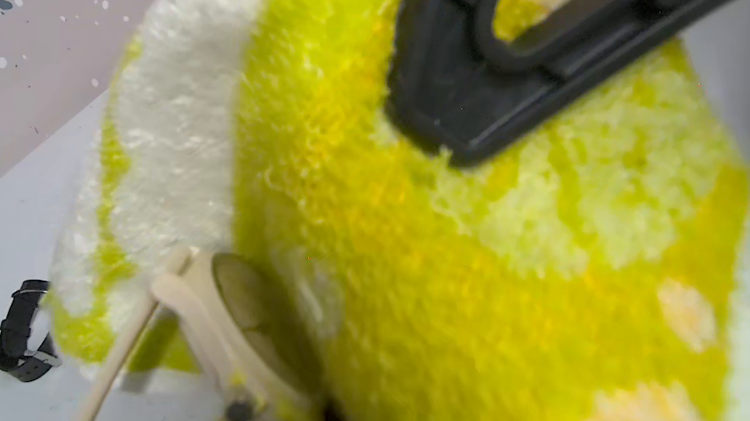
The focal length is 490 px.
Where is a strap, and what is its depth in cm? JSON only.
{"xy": [23, 363], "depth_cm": 33.9}
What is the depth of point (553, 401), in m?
0.052
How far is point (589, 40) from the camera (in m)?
0.063
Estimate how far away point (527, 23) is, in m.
0.065
